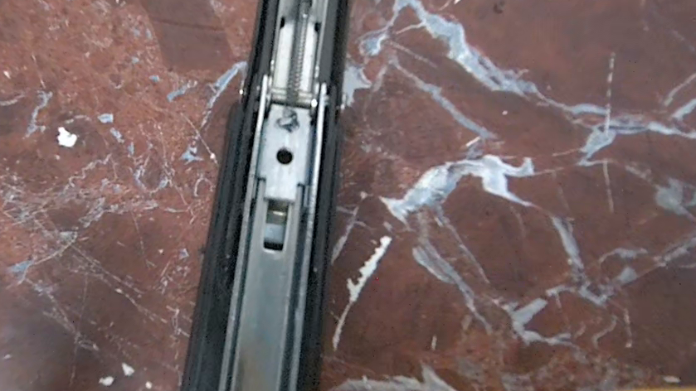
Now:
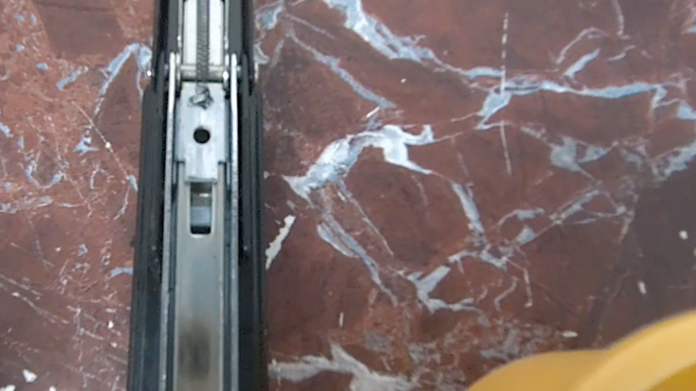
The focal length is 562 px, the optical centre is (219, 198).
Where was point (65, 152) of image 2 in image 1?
[172, 159]
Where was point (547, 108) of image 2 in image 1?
[653, 149]
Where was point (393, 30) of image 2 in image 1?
[496, 62]
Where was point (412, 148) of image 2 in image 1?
[512, 179]
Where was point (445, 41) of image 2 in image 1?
[549, 76]
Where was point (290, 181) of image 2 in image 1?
[388, 202]
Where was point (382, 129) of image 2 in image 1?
[482, 159]
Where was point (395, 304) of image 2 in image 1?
[489, 332]
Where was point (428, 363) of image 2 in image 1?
out of view
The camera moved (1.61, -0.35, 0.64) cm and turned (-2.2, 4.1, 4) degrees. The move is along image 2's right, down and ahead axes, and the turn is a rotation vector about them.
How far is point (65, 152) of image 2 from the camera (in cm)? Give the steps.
Same point in image 1: (172, 159)
Lens distortion: small
With the camera's turn undone = (172, 159) rotated by (2.2, -4.1, -4) degrees = (128, 142)
Disparity in x = 128 − 65 = 63 px
Pixels from centre = 128 − 219 = -91 px
Depth = (focal length × move right − pixels from centre × move ahead) / disparity = (562 × 1.61 − (-91) × 0.64) / 63 = (904.82 − (-58.24)) / 63 = 963.06 / 63 = 15.3 cm
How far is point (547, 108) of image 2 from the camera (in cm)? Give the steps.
Same point in image 1: (653, 149)
Lens distortion: small
With the camera's turn undone = (653, 149) rotated by (2.2, -4.1, -4) degrees = (589, 103)
Disparity in x = 589 − 547 = 42 px
Pixels from centre = 589 − 219 = 370 px
Depth = (focal length × move right − pixels from centre × move ahead) / disparity = (562 × 1.61 − 370 × 0.64) / 42 = (904.82 − 236.8) / 42 = 668.02 / 42 = 15.9 cm
